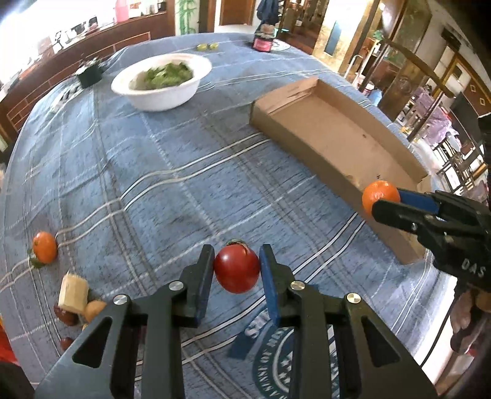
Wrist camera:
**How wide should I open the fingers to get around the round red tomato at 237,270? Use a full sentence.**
The real width of the round red tomato at 237,270 is roughly 32 mm.

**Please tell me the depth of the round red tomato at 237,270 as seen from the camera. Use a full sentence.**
Seen from the camera, the round red tomato at 237,270 lies at a depth of 108 mm.

